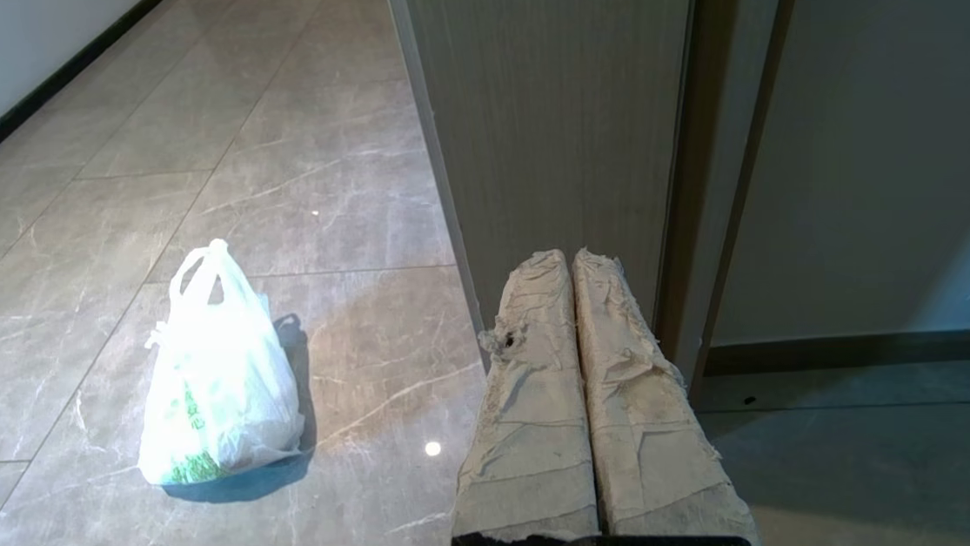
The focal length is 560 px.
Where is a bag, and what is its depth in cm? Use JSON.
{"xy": [215, 388], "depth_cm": 77.4}
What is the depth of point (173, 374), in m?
0.81
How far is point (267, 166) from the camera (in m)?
1.45
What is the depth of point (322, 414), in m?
0.95
